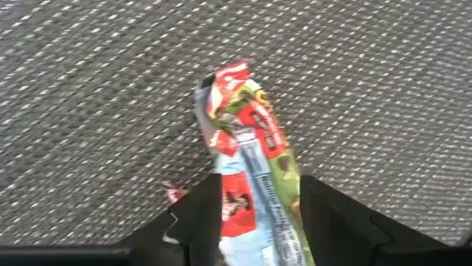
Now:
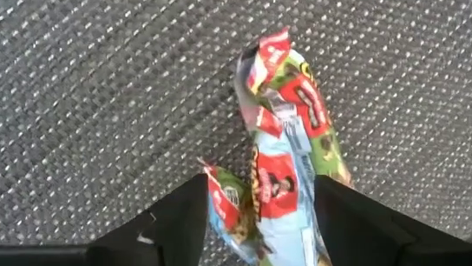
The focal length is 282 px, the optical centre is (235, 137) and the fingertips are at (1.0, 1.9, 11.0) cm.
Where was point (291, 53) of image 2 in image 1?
[248, 81]
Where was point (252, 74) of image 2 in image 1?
[209, 100]
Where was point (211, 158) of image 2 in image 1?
[177, 182]
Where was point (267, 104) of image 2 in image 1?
[227, 129]
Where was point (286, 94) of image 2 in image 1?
[243, 118]
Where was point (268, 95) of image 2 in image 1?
[225, 119]
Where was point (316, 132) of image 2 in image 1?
[273, 153]
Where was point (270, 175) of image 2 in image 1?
[228, 194]
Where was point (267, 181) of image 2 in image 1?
[225, 200]
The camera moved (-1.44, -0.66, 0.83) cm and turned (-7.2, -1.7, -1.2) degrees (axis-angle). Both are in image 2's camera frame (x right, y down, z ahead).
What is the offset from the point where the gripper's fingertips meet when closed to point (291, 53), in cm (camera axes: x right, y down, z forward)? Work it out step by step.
In image 1: (248, 81)
Lens distortion: small
With the camera's turn undone = (248, 81) rotated by (7.2, 1.7, 1.2) degrees = (259, 43)
Disparity in x = 259 - 291 = -32 px
Pixels from centre = 259 - 235 = 24 px
Depth = (focal length * move right - pixels from centre * move ahead) / disparity = (282 * (-1.44) - 24 * 0.83) / (-32) = (-406.08 - 19.92) / (-32) = -426 / (-32) = 13.3 cm
Right of the camera = (x - centre x) * depth / focal length = (291 - 235) * 13.3 / 282 = 2.6 cm
Down from the camera = (y - centre y) * depth / focal length = (53 - 137) * 13.3 / 282 = -4.0 cm
From the fingertips = (right, down, depth) - fingertips = (2.6, -4.0, 13.3) - (1.0, 1.9, 11.0) = (1.6, -5.9, 2.3) cm
Between the fingers? no
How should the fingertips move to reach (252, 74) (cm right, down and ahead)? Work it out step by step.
In image 1: (209, 100)
Lens distortion: small
With the camera's turn undone = (209, 100) rotated by (7.2, 1.7, 1.2) degrees = (218, 63)
Disparity in x = 218 - 252 = -34 px
Pixels from centre = 218 - 235 = -17 px
Depth = (focal length * move right - pixels from centre * move ahead) / disparity = (282 * (-1.44) - (-17) * 0.83) / (-34) = (-406.08 - (-14.11)) / (-34) = -391.97 / (-34) = 11.5 cm
Right of the camera = (x - centre x) * depth / focal length = (252 - 235) * 11.5 / 282 = 0.7 cm
Down from the camera = (y - centre y) * depth / focal length = (74 - 137) * 11.5 / 282 = -2.6 cm
From the fingertips = (right, down, depth) - fingertips = (0.7, -2.6, 11.5) - (1.0, 1.9, 11.0) = (-0.3, -4.5, 0.5) cm
Between the fingers? no
